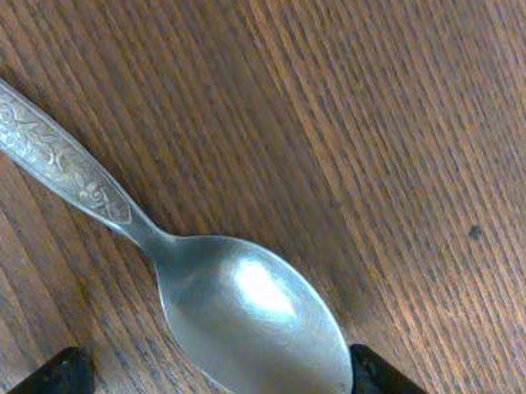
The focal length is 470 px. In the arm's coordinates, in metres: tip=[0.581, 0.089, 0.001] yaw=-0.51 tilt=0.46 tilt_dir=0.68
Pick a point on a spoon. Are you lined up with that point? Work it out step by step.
Spoon: pixel (253, 326)
Spot straight below the gripper: (214, 370)
Offset right in the picture ≈ 0.007 m
Offset up in the picture ≈ 0.011 m
Picture right, in the arm's axes = (cos(yaw), sin(yaw)) = (cos(-0.51), sin(-0.51)) = (0.873, -0.488)
Picture up, in the arm's axes = (-sin(yaw), cos(yaw)) = (0.488, 0.873)
Move = offset right × picture right + offset up × picture up = 0.007 × (0.873, -0.488) + 0.011 × (0.488, 0.873) = (0.011, 0.006) m
New position = tip + move = (0.581, 0.089) + (0.011, 0.006) = (0.592, 0.095) m
Distance to move = √(0.011² + 0.006²) = 0.013 m
Lined up (within 0.02 m)? 0.013 < 0.02, so yes
